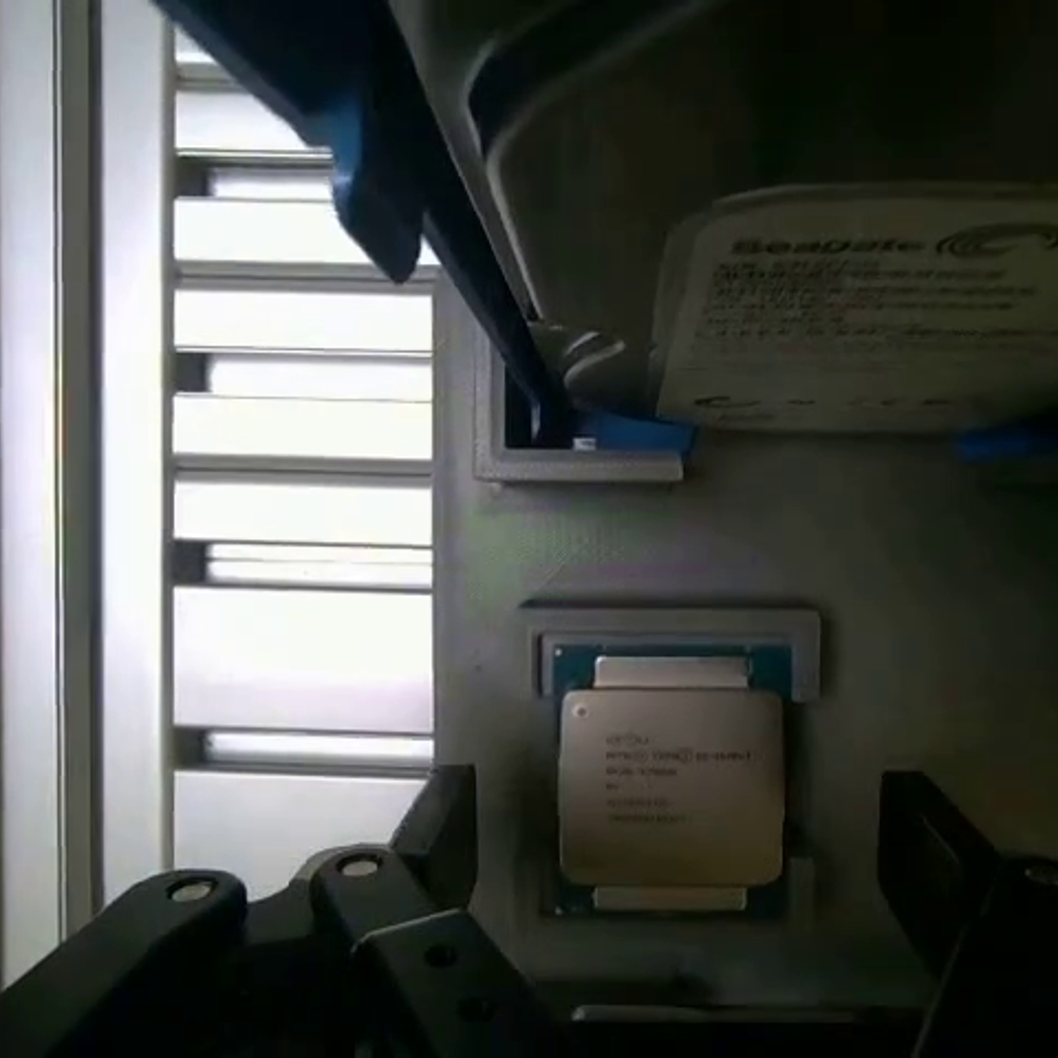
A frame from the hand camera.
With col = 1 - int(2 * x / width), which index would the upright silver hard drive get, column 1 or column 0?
Column 0.

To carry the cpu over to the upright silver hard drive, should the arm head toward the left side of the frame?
No.

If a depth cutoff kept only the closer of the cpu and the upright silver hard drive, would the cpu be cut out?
Yes.

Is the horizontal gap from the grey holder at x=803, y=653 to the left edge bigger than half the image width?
Yes.

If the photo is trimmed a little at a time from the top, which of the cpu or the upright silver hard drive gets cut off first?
The upright silver hard drive.

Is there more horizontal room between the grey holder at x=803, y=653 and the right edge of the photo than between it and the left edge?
No.

